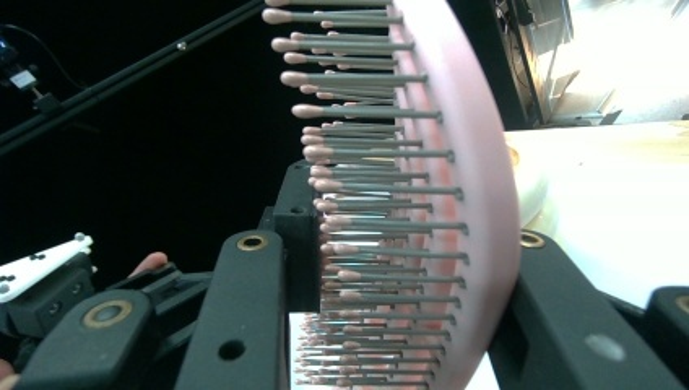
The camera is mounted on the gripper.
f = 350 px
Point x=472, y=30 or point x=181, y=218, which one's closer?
point x=181, y=218
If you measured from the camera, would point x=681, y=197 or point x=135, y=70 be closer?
point x=681, y=197
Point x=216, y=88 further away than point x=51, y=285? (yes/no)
Yes.
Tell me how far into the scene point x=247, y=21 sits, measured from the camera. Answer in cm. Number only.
113.2
